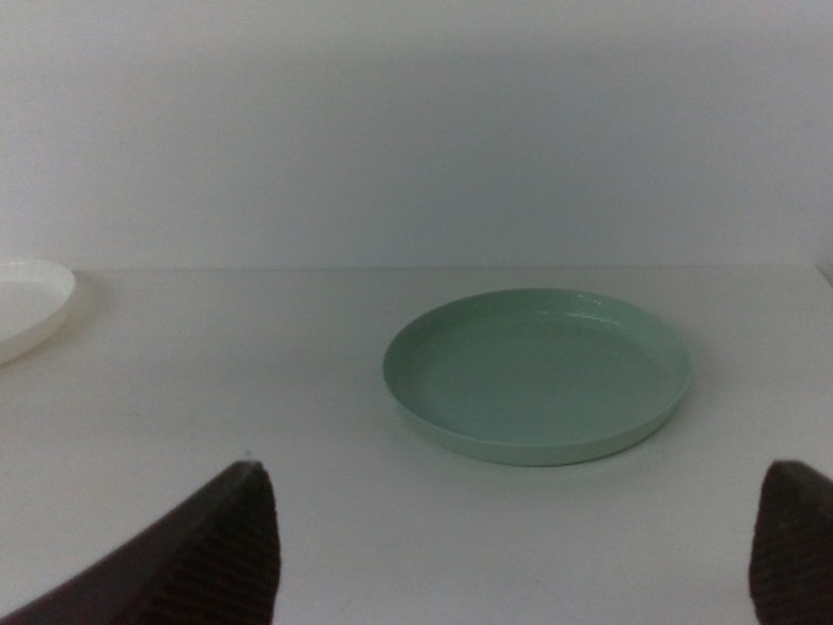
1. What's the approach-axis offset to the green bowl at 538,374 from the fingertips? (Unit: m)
0.354 m
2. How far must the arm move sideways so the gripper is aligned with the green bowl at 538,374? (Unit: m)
right 0.034 m
